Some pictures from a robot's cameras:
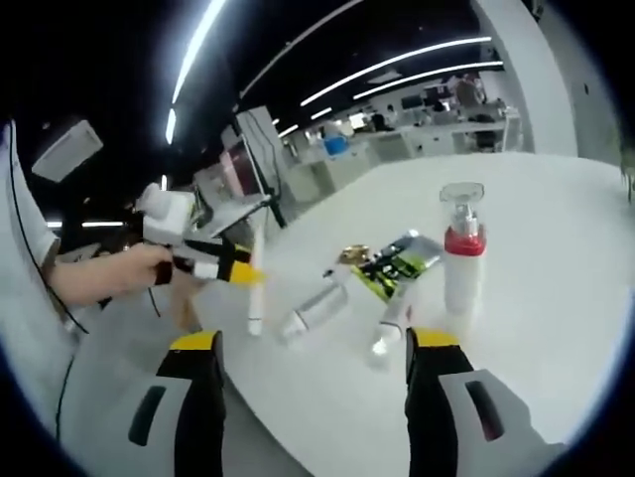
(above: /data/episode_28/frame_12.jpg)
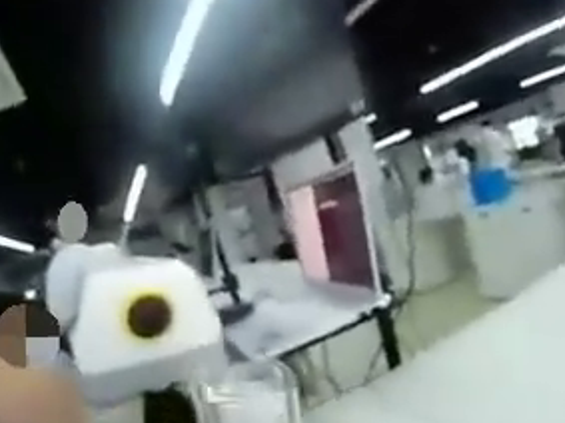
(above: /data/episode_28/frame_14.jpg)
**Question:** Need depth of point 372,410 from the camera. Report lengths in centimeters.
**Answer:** About 58.7 cm

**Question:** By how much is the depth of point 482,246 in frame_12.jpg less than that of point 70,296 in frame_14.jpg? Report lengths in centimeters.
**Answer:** 7.1 cm

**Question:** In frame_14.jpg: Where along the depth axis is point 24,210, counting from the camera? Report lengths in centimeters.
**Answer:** About 410.0 cm

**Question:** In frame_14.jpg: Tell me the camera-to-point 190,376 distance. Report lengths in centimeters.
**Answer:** About 20.3 cm

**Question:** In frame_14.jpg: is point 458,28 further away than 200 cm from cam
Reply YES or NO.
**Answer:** YES

